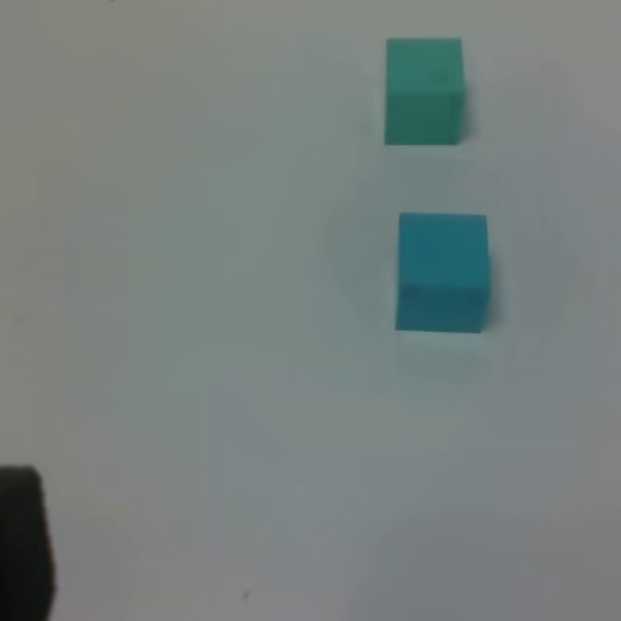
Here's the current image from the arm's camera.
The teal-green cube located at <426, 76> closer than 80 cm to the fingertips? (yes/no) yes
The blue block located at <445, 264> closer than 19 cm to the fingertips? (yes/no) no
